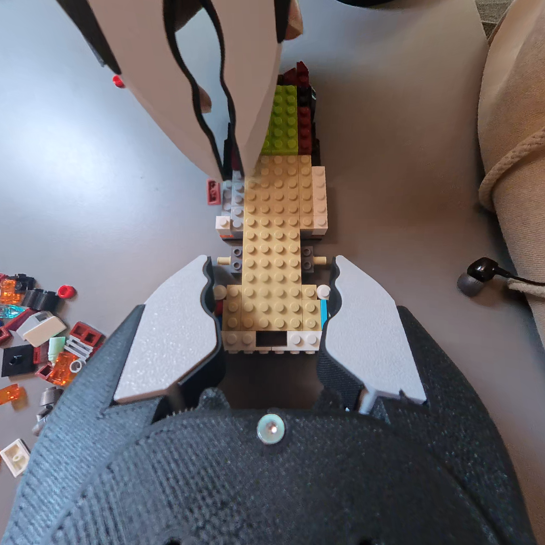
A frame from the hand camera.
**Does the spot at pixel x=241, y=267 fall at a range of less than 80 millimetres from the camera?
A: No B: Yes**
A

**how far away is the spot at pixel x=207, y=484 from the camera in this shot
A: 28 millimetres B: 42 millimetres**
B

**Let me know whether the spot at pixel x=352, y=67 is farther from the camera than 400 millimetres.
A: No B: Yes**
A

**How far is the spot at pixel x=5, y=533 from where the picture was taken?
A: 48 millimetres B: 171 millimetres C: 74 millimetres D: 112 millimetres**
D

**What's the z-distance of the spot at pixel x=202, y=284 from the camera?
A: 53 millimetres B: 100 millimetres**
B

